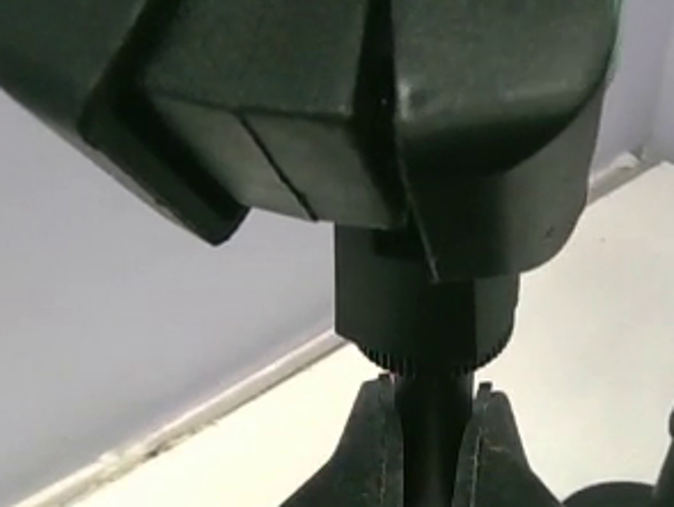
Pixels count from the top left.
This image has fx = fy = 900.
- the spot at pixel (379, 150) depth from viewpoint: 7.3 cm
- the spot at pixel (482, 184) depth from viewpoint: 6.6 cm
- the spot at pixel (85, 278) depth from viewpoint: 44.4 cm
- Euclidean distance the spot at pixel (379, 150) to the spot at pixel (482, 184): 1.1 cm
